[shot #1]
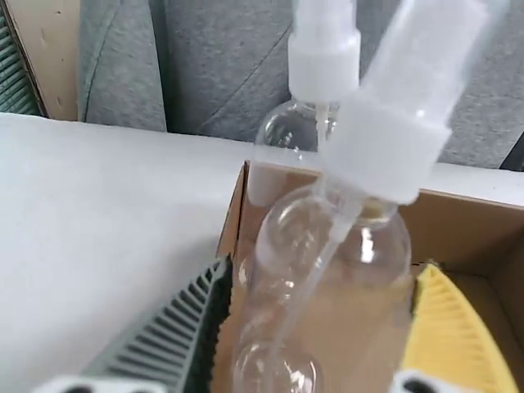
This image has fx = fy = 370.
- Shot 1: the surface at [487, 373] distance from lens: 0.076 m
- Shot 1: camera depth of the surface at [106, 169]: 0.259 m
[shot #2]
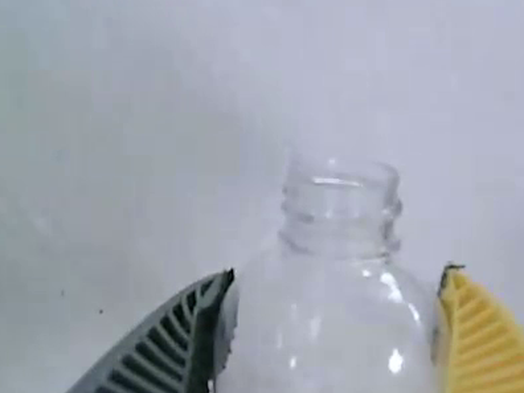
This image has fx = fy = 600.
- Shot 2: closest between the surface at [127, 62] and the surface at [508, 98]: the surface at [127, 62]
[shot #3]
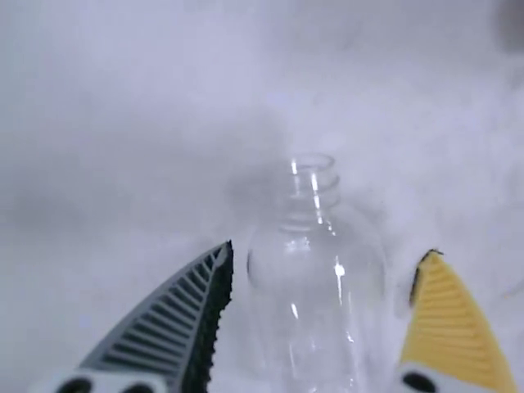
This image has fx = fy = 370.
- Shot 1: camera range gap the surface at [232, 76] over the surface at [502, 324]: 0.084 m
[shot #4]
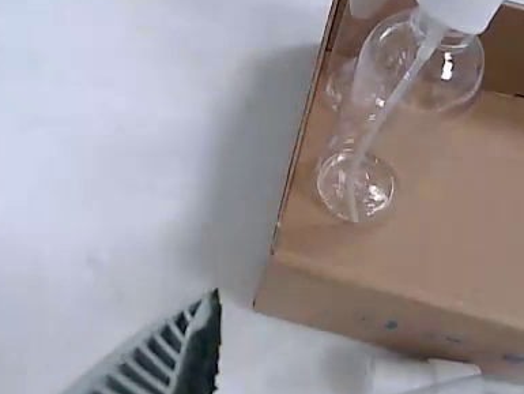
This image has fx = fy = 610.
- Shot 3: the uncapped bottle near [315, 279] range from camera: 0.136 m
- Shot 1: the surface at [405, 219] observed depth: 0.193 m
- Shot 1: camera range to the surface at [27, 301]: 0.172 m
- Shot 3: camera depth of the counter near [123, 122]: 0.120 m
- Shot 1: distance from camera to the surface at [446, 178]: 0.319 m
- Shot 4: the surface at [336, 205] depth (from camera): 0.260 m
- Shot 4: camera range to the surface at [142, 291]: 0.237 m
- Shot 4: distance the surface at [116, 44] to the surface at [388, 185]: 0.145 m
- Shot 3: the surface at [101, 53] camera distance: 0.113 m
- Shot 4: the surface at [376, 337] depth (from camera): 0.227 m
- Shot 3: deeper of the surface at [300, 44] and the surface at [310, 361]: the surface at [310, 361]
